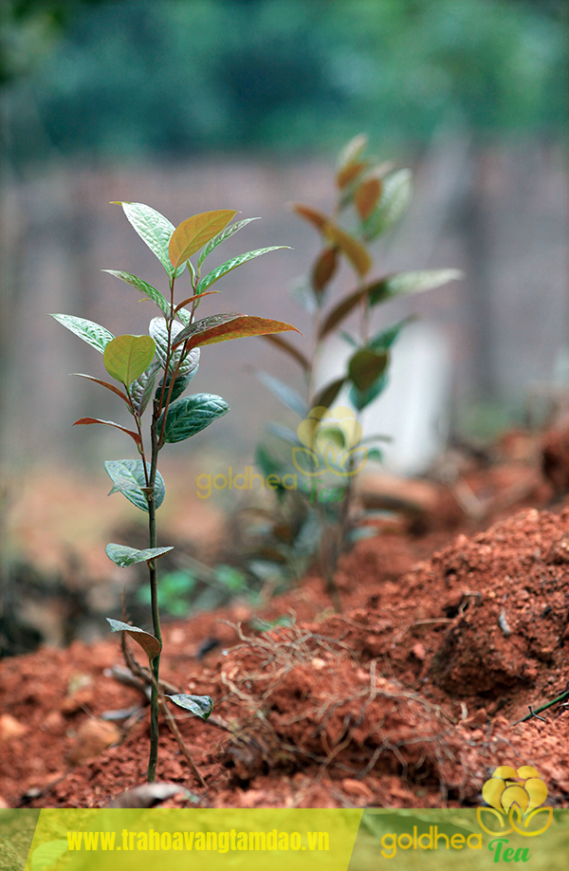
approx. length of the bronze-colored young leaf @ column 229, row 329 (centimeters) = 9
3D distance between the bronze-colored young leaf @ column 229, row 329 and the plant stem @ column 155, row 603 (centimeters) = 22
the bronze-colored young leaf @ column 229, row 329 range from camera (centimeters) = 66
